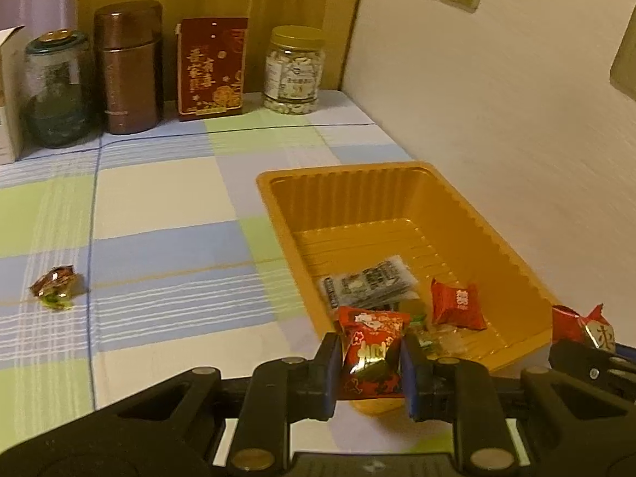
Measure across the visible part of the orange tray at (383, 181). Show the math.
True size: about 25.3 cm
Edges: (273, 229), (546, 285)
Size in the image = sqrt((546 - 273)^2 + (285 - 229)^2) = 279 px
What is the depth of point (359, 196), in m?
0.461
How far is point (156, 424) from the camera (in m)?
0.065
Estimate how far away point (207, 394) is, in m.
0.083
